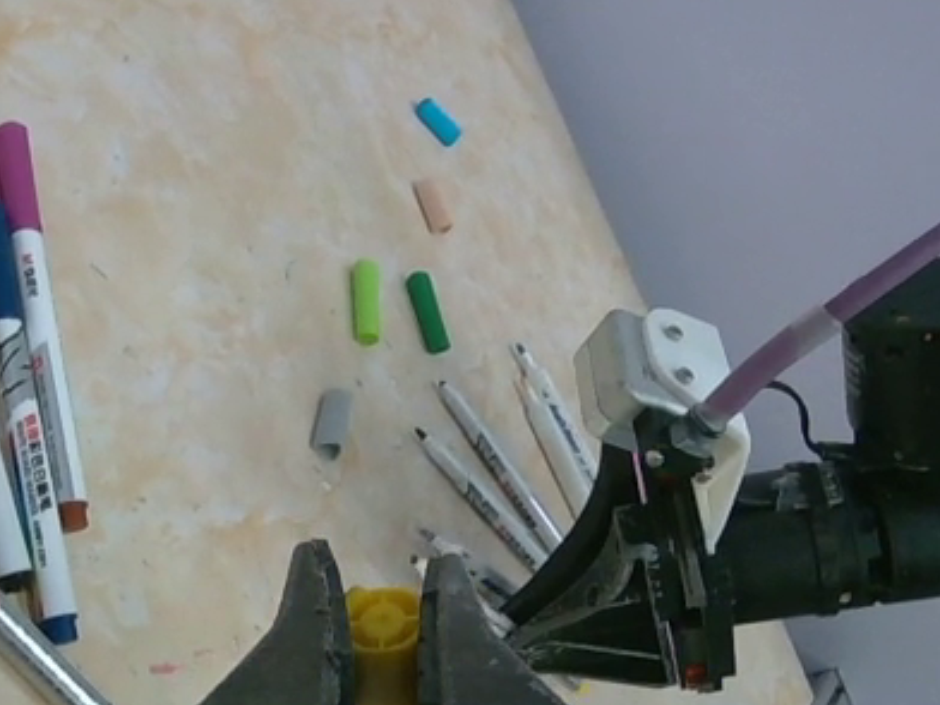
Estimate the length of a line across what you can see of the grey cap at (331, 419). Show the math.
Physical size ≈ 2.8 cm
Edge pixels: (324, 455), (338, 389)
Size in the image = √((338 - 324)² + (455 - 389)²) = 67 px
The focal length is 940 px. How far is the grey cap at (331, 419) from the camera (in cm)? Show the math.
Distance from the camera = focal length × physical size / size in the image = 940 × 2.8 / 67 = 39.3 cm
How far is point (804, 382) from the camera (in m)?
0.74
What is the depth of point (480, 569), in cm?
43.0
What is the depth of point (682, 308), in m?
0.78
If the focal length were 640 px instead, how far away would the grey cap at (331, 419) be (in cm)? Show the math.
Distance from the camera = focal length × physical size / size in the image = 640 × 2.8 / 67 = 26.7 cm
